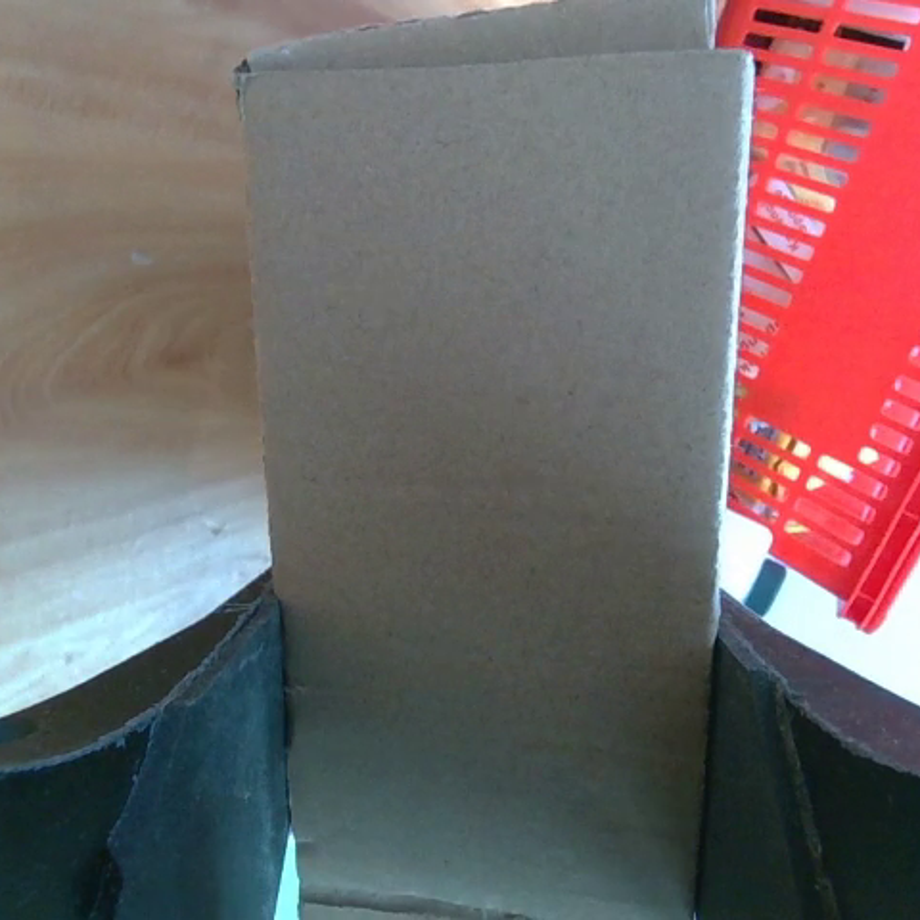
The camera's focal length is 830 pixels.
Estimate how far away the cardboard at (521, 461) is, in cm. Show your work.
Real size ~ 5.7 cm
Edge pixels: (268, 466), (726, 458)
Apparent size = sqrt((726 - 268)**2 + (466 - 458)**2) = 458 px
Distance from the camera = focal length * real size / apparent size = 830 * 5.7 / 458 = 10.3 cm
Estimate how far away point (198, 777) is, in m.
0.08
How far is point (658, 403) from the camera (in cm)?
9.9
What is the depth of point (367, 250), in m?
0.10
